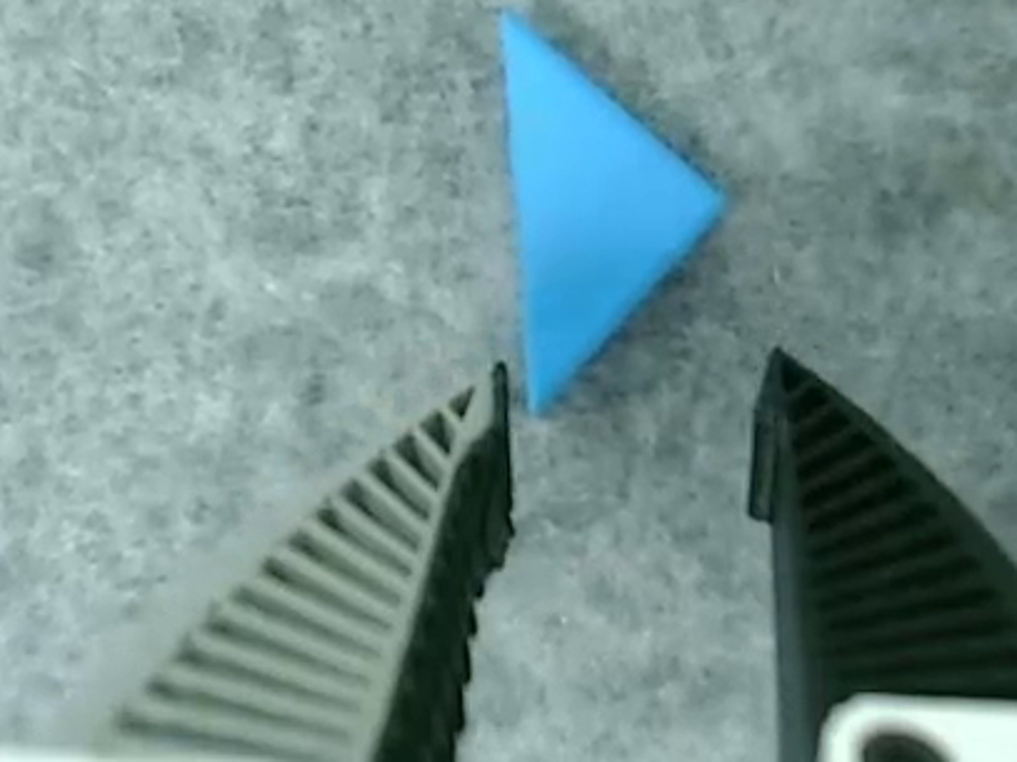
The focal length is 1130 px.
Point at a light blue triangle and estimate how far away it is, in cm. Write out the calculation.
Pixel: (590, 206)
Edges: (516, 211), (721, 195)
Span in the image = sqrt((721 - 516)**2 + (211 - 195)**2) = 206 px
Physical span ~ 2.3 cm
Distance from the camera = focal length * physical span / span in the image = 1130 * 2.3 / 206 = 12.6 cm
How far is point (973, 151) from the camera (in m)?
0.133
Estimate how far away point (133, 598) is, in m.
0.136
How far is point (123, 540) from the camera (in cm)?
13.6
